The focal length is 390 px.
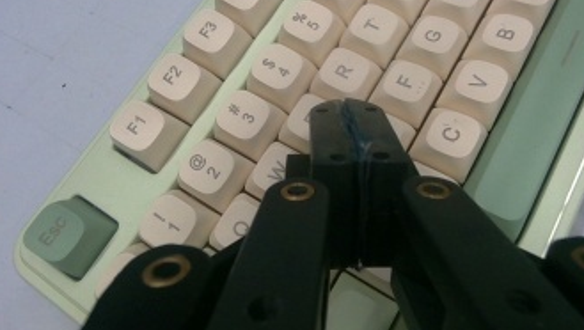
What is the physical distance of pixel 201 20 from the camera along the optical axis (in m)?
0.128

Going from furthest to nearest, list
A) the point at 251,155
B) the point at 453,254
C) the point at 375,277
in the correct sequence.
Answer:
the point at 251,155 > the point at 375,277 > the point at 453,254

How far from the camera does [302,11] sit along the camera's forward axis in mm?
125

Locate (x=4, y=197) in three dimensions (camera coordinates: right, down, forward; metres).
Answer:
(-0.122, 0.014, 0.173)

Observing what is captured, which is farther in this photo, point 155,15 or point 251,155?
point 155,15

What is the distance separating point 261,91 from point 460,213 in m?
0.074

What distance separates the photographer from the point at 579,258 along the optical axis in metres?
0.059

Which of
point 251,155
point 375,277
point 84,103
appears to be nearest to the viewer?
point 375,277

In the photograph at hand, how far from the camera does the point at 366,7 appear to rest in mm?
123

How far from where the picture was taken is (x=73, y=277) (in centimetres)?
11.9

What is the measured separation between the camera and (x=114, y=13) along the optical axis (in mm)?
198

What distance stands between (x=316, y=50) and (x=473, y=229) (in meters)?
0.079

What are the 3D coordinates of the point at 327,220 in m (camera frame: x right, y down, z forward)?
(0.007, 0.010, 0.070)

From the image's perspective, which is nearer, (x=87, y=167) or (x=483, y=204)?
(x=483, y=204)

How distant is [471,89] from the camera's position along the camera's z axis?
107 mm

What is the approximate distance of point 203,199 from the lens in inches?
4.56

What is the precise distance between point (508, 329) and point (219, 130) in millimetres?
92

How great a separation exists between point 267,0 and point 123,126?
0.063m

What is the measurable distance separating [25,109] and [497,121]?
0.203 metres

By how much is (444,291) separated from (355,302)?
4.0 cm

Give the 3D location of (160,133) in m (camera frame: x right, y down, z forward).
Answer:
(-0.040, -0.010, 0.120)

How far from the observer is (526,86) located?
0.106 metres

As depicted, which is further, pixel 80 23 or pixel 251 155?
pixel 80 23
